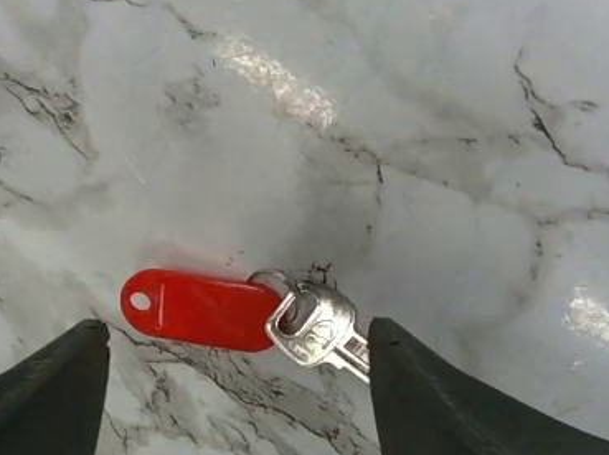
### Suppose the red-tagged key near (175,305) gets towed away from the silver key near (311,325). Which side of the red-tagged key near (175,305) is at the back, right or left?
right

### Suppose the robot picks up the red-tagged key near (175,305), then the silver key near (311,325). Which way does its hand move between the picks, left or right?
right

